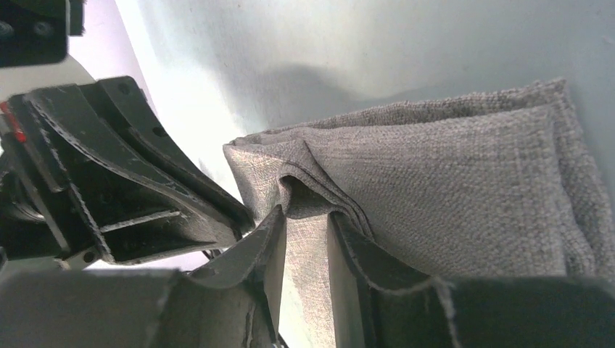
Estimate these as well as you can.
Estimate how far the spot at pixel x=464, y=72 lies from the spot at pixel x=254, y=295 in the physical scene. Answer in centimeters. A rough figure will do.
Around 7cm.

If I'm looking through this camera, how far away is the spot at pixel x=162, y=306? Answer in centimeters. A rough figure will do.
Around 3cm.

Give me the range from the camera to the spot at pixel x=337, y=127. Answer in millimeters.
Around 122mm.

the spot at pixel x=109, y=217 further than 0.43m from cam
Nope.

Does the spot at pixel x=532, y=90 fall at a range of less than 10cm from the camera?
Yep.

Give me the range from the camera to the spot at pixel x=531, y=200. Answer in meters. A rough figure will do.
Around 0.07m.

